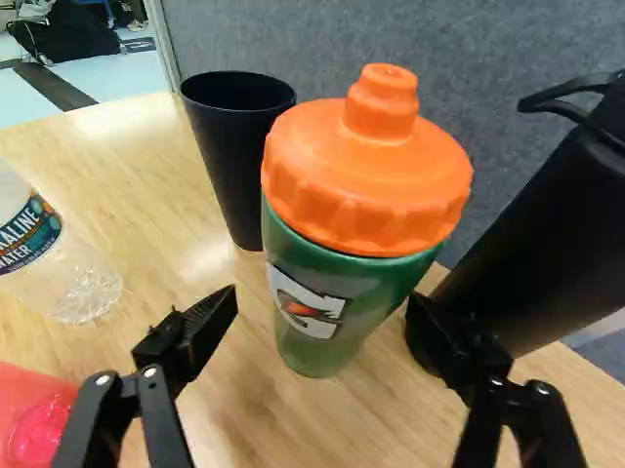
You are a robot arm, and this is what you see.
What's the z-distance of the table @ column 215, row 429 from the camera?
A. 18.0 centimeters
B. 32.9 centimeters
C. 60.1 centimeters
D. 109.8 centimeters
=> A
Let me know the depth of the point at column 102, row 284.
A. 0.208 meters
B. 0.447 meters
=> A
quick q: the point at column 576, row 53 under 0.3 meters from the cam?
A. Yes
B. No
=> A
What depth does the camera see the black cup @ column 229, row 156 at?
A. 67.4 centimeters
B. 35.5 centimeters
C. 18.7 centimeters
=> C
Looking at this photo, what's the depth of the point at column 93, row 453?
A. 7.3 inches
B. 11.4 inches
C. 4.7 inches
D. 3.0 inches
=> D
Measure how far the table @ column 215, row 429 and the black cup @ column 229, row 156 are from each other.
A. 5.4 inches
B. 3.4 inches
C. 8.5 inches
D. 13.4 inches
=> C
